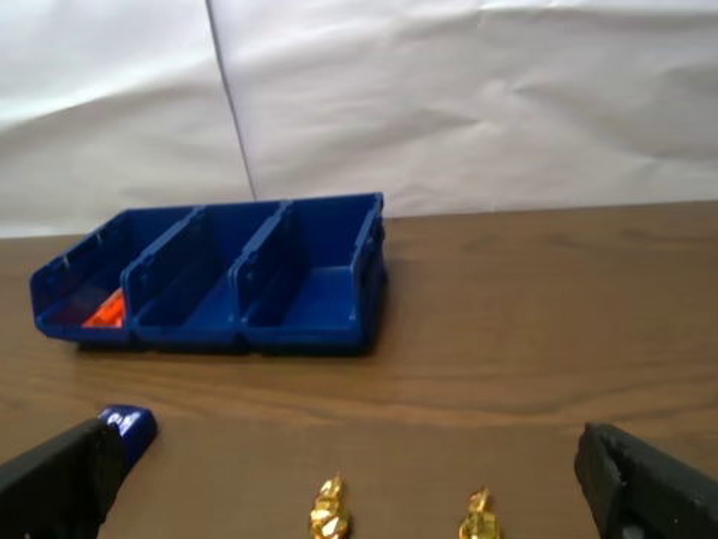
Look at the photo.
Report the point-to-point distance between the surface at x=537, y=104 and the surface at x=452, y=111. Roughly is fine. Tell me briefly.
My estimate is 9 cm.
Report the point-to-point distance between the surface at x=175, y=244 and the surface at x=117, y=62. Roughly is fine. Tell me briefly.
My estimate is 29 cm.
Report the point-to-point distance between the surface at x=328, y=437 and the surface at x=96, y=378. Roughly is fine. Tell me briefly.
My estimate is 23 cm.
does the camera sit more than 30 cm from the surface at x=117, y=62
yes
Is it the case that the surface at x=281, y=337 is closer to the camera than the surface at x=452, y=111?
yes
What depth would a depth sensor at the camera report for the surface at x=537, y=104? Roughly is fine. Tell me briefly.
The camera is 53 cm from the surface at x=537, y=104.
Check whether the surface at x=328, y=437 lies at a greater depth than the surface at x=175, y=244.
no
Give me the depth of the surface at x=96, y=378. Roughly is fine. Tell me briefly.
It's about 42 cm away.
